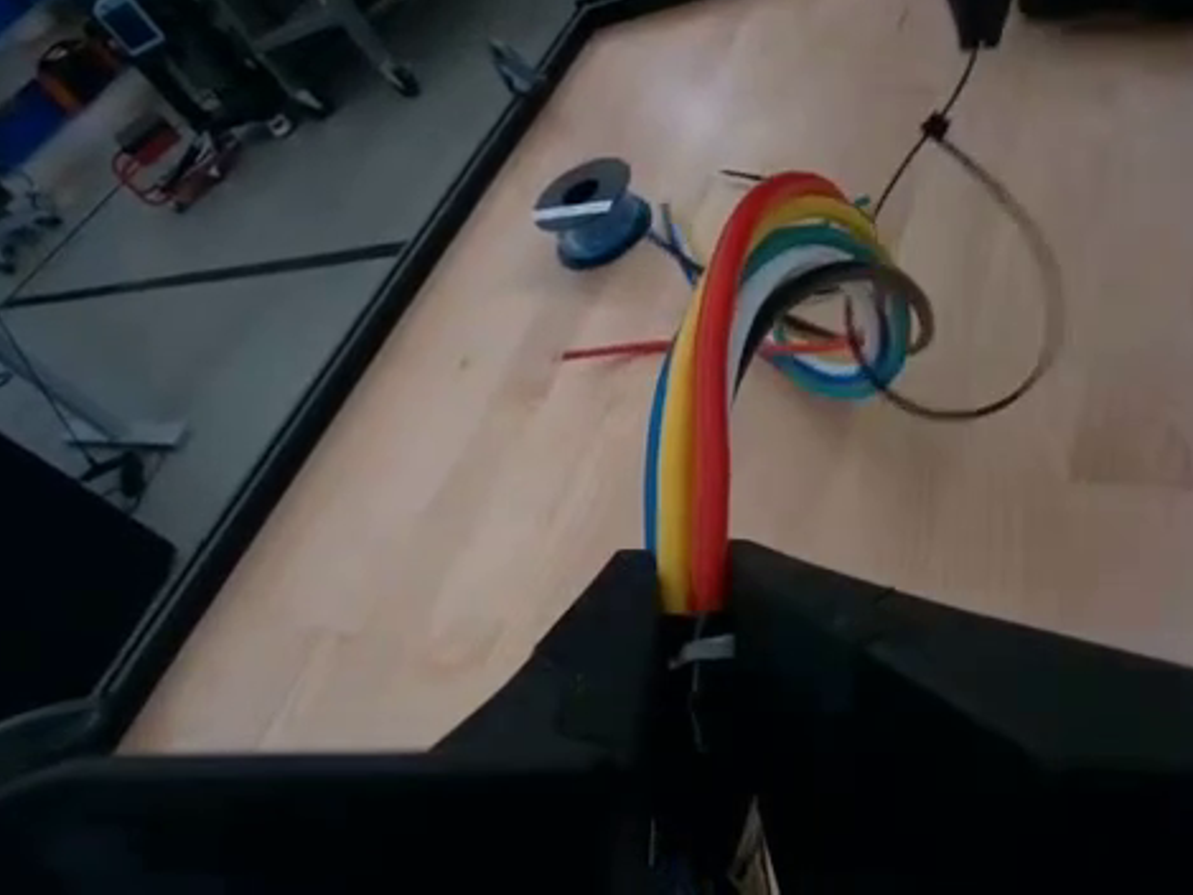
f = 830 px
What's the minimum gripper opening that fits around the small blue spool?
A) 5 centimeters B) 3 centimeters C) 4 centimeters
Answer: A)
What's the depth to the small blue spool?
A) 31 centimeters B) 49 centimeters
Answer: B)
